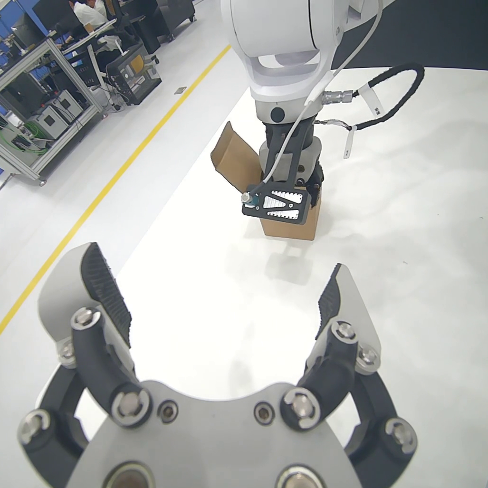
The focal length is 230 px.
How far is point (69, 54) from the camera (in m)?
2.439
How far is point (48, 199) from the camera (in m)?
2.207
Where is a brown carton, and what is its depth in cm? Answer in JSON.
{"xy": [244, 159], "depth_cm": 32.1}
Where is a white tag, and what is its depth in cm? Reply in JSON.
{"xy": [366, 91], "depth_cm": 21.3}
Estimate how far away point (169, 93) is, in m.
2.387
